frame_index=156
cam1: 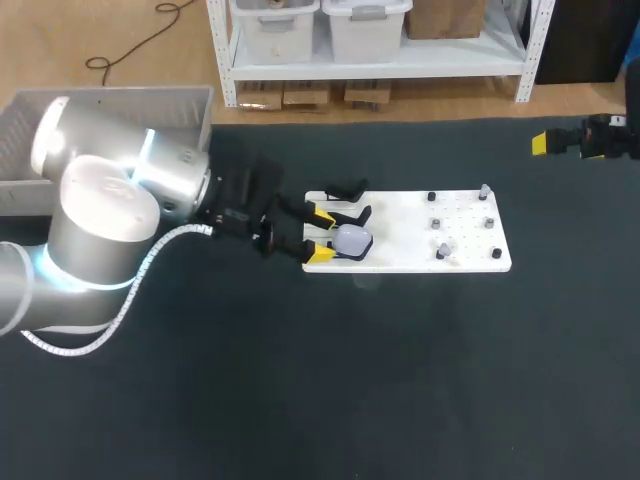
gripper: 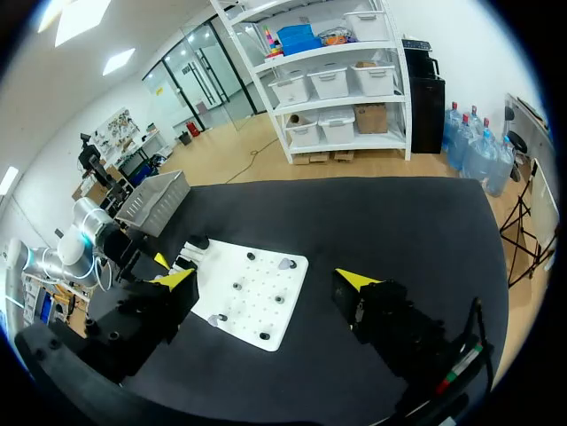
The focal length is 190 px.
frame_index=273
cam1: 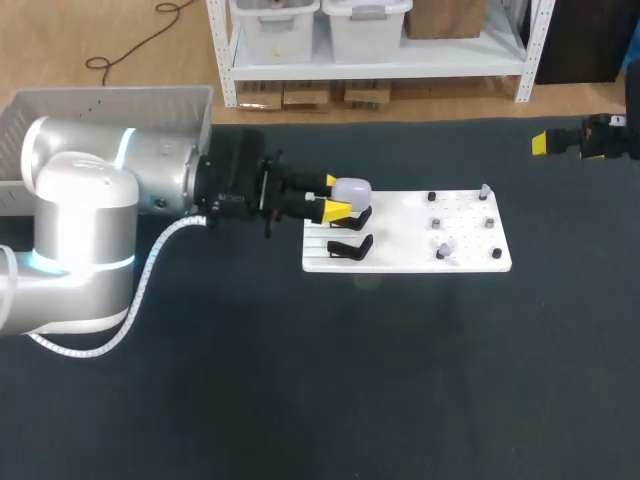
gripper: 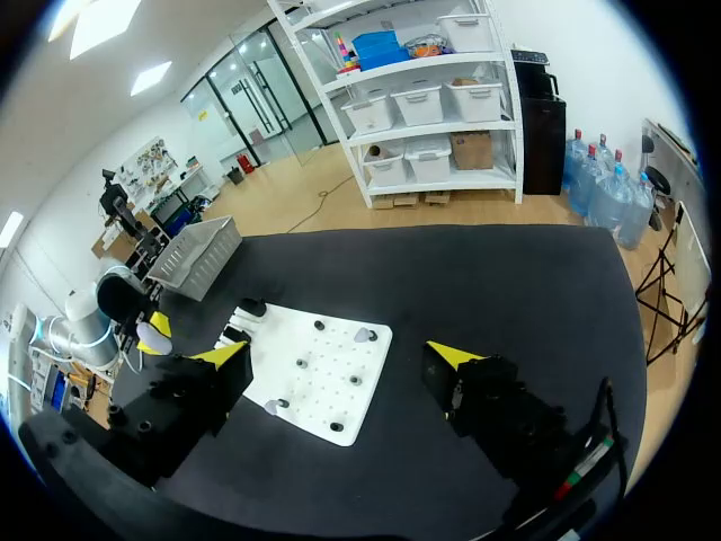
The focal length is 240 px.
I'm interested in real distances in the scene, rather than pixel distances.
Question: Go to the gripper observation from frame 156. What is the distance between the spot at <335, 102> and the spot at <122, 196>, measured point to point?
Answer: About 2.40 meters.

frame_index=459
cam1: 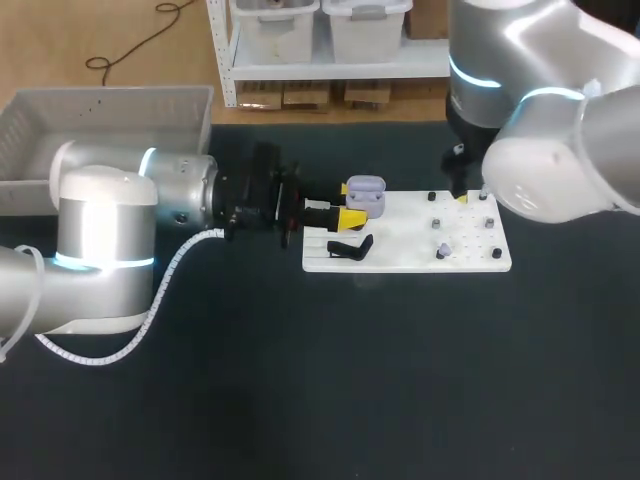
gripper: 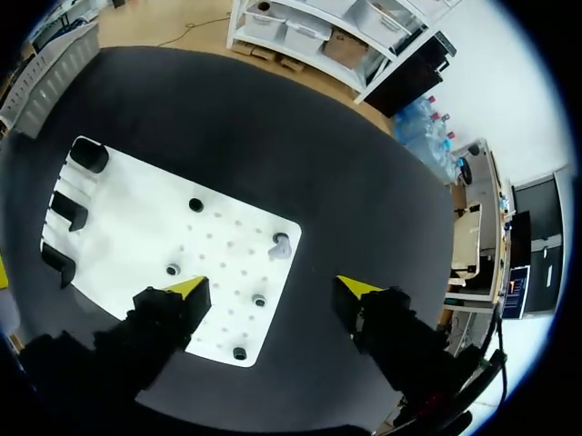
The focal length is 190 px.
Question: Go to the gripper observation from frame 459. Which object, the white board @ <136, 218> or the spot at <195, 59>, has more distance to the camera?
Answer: The spot at <195, 59>.

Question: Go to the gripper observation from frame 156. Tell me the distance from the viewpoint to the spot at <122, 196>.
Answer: About 1.70 meters.

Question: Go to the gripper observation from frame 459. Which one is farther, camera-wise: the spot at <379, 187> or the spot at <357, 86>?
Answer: The spot at <357, 86>.

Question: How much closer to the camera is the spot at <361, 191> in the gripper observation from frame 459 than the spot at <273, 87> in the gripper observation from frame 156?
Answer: 1.07 meters.

